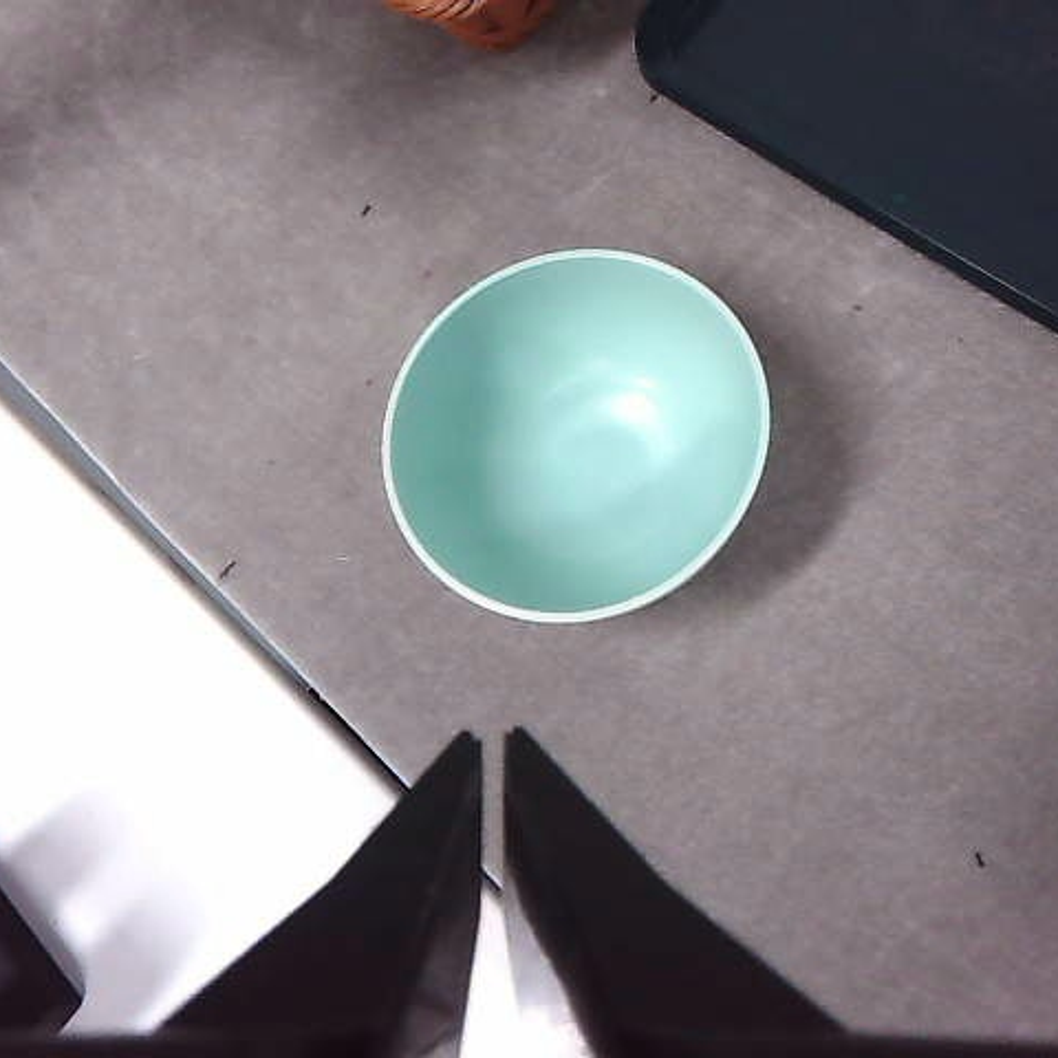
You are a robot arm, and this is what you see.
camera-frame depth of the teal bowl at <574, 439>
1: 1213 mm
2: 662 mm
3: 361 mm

3

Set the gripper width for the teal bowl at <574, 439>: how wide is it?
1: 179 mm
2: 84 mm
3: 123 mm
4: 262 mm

3

